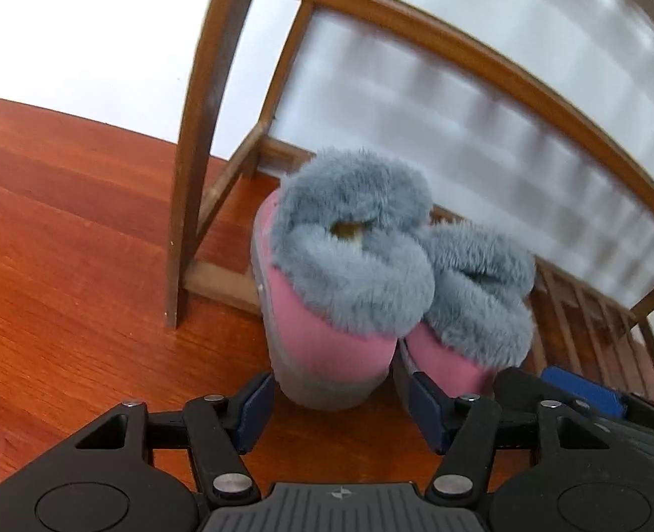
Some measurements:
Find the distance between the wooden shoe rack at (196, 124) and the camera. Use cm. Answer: 15.7 cm.
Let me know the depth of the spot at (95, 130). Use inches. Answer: 15.3 in.
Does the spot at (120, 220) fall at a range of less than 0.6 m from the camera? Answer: Yes.
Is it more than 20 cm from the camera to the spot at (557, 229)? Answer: Yes.
